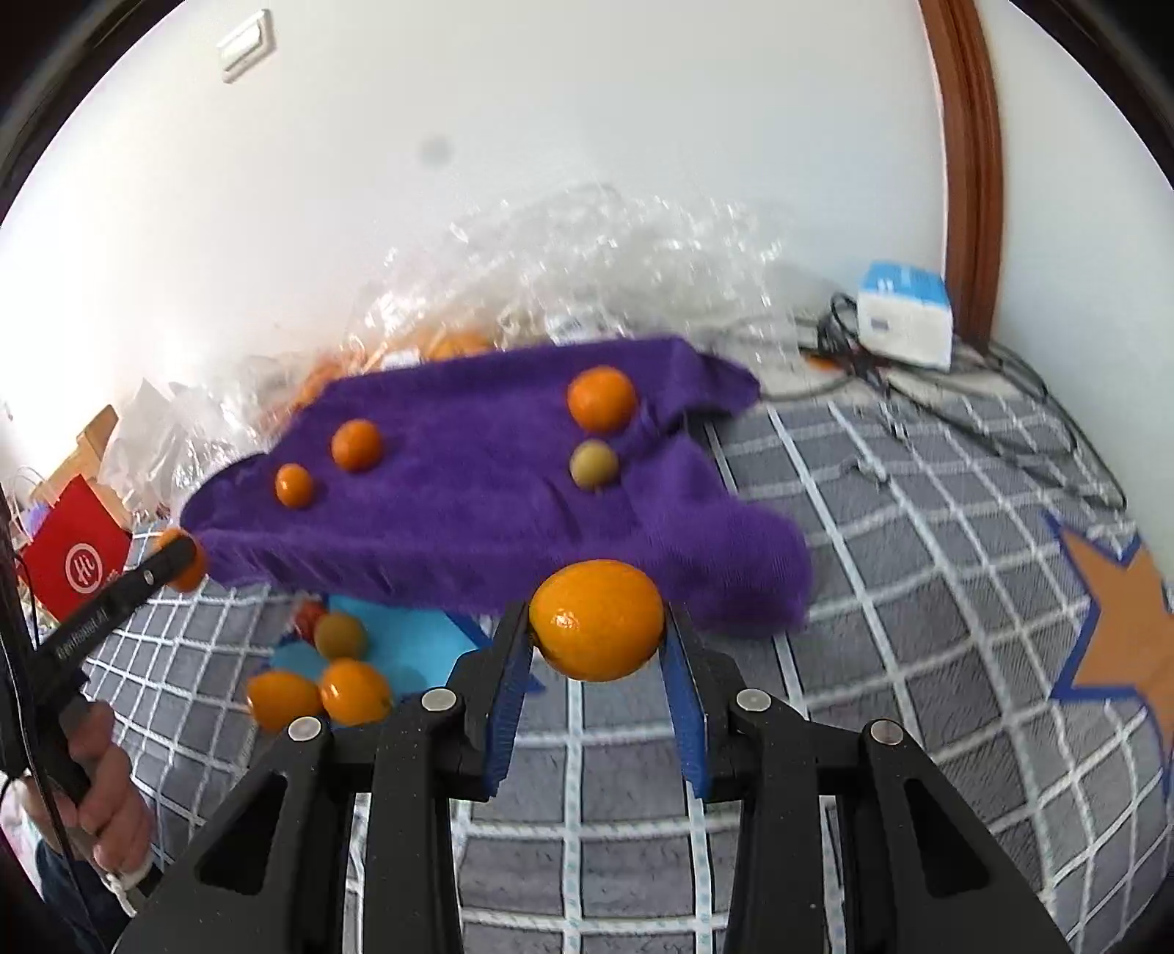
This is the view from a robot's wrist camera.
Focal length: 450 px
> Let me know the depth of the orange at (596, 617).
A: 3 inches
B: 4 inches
B
